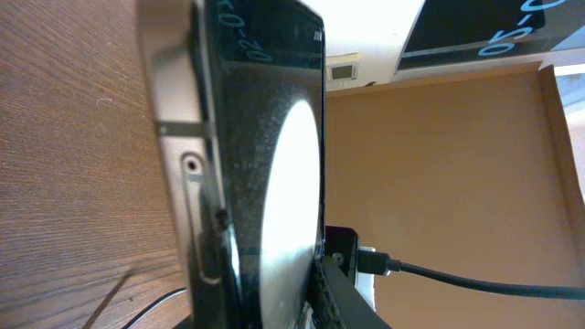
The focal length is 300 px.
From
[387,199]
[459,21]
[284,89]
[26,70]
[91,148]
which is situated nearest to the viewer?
[284,89]

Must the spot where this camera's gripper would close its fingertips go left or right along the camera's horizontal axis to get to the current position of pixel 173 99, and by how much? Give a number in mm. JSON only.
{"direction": "left", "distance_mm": 19}

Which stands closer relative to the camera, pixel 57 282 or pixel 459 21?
pixel 57 282

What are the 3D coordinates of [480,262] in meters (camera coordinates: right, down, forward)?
(0.496, 0.259, 0.780)

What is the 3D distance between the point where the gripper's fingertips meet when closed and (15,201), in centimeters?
18.7

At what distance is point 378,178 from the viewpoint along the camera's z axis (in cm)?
86.7

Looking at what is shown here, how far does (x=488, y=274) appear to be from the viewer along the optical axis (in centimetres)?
77.2

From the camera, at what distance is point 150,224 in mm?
300

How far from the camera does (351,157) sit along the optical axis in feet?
2.94

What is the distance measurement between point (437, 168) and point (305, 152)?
0.85m

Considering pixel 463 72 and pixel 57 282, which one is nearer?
pixel 57 282

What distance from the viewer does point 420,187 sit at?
842 mm

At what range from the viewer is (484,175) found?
820 mm

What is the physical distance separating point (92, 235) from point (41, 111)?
9.8 cm

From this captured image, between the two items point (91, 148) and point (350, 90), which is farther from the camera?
point (350, 90)

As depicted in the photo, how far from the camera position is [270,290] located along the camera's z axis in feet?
0.24

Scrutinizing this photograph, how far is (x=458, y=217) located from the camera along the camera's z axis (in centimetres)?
80.9

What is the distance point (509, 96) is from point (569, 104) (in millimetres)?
258

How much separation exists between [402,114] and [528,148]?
1.146ft

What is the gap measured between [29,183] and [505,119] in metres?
1.02

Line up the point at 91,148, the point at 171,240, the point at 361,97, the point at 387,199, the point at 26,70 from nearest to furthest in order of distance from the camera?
1. the point at 26,70
2. the point at 91,148
3. the point at 171,240
4. the point at 387,199
5. the point at 361,97

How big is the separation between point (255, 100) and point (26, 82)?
21.1 centimetres

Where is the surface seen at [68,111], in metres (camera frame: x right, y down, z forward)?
(-0.168, -0.040, 0.219)

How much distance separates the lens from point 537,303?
0.75 m

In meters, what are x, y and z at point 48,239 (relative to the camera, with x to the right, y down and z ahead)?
(-0.163, 0.050, 0.195)

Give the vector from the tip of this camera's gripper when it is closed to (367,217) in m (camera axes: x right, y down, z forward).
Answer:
(0.215, 0.115, 0.755)

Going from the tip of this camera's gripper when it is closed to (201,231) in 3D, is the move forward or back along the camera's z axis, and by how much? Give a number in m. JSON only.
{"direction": "back", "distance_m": 0.040}
